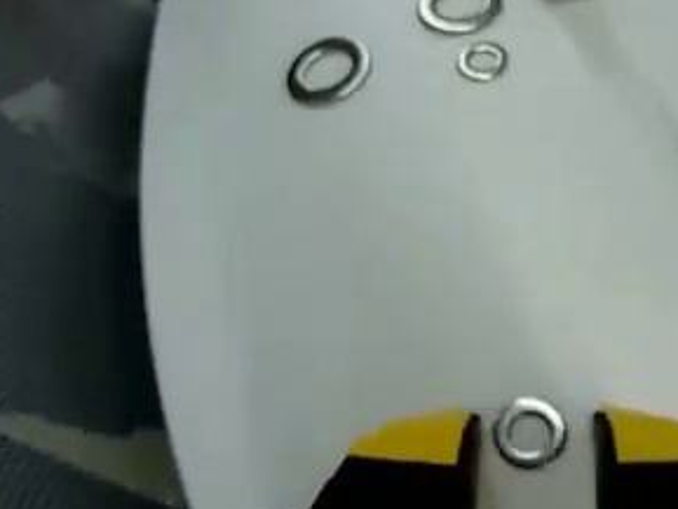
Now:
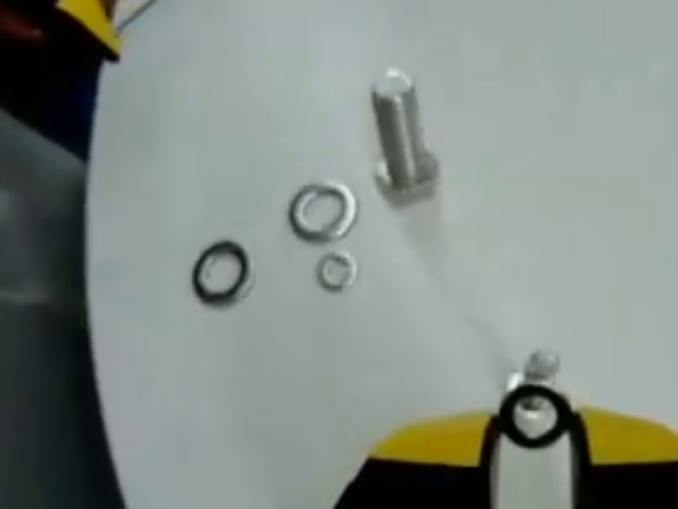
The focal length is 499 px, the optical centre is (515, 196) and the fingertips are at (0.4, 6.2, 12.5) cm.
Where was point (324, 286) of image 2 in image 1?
[463, 77]
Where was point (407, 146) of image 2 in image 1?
out of view
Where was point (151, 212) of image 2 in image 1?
[237, 21]
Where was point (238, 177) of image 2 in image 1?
out of view
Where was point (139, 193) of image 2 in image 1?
[223, 5]
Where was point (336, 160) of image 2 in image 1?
out of view
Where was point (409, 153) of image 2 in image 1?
out of view
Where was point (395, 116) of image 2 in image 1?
out of view
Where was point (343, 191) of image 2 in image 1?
out of view
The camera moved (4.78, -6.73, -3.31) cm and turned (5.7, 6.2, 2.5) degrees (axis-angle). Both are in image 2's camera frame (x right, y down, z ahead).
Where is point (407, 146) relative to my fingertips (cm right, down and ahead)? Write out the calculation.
Match in image 1: out of view, so can't triangulate
Depth by eye ≈ 22.1 cm
Right of the camera = (x − centre x) × depth ÷ focal length = (407 − 515) × 22.1 ÷ 499 = -4.8 cm
Down from the camera = (y − centre y) × depth ÷ focal length = (146 − 196) × 22.1 ÷ 499 = -2.2 cm
Offset = (right, down, depth) − fingertips = (-4.8, -2.2, 22.1) − (0.4, 6.2, 12.5) = (-5.2, -8.4, 9.6) cm
Is that point where the fingertips would close? no
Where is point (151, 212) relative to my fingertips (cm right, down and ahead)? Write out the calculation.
Match in image 1: (237, 21)
Lens distortion: too large to triangulate
Depth by eye ≈ 23.2 cm
Right of the camera ≈ -21.0 cm
Down from the camera ≈ 0.9 cm
Offset = (right, down, depth) − fingertips = (-21.0, 0.9, 23.2) − (0.4, 6.2, 12.5) = (-21.4, -5.3, 10.7) cm
Is that point where the fingertips would close? no
